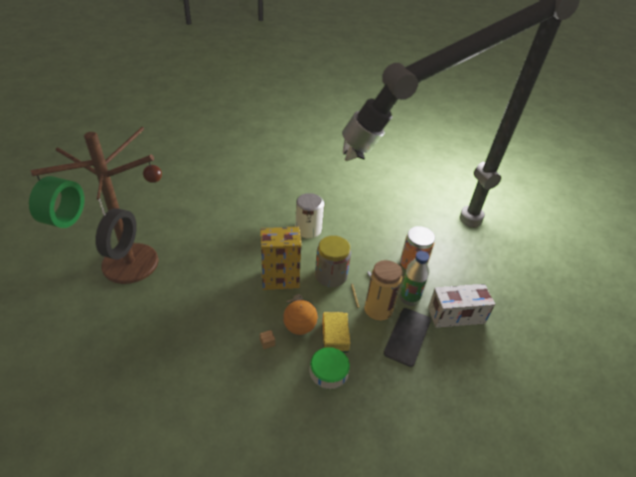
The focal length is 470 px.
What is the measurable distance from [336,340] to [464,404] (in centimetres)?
29.9

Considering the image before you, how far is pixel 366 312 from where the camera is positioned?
1.139 m

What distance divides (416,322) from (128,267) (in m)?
0.728

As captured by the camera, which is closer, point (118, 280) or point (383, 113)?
point (383, 113)

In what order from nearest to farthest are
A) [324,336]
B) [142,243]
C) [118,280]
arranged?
1. [324,336]
2. [118,280]
3. [142,243]

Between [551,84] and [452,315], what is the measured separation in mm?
1575

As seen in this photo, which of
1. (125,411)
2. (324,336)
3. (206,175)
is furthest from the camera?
(206,175)

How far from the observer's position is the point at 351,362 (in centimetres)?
104.5

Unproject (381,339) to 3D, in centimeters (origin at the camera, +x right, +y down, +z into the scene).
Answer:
(14.7, 23.5, 109.4)

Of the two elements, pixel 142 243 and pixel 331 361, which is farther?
pixel 142 243

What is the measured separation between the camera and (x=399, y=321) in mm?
1124

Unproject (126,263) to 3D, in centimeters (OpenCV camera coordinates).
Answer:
(-48.6, 6.4, 119.6)

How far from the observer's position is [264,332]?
3.466 feet

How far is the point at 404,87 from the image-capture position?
0.941m

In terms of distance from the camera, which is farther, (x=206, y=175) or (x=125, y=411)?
(x=206, y=175)

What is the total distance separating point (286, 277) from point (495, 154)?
63.8 cm

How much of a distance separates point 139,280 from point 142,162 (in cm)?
32.9

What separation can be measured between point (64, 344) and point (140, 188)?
0.562 metres

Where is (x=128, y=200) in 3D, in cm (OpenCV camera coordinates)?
(-56.3, -11.4, 139.9)

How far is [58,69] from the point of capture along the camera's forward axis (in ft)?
6.508

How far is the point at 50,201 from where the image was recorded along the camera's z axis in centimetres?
91.9

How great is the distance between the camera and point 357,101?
1.931 m

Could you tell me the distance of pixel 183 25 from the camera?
2420 millimetres
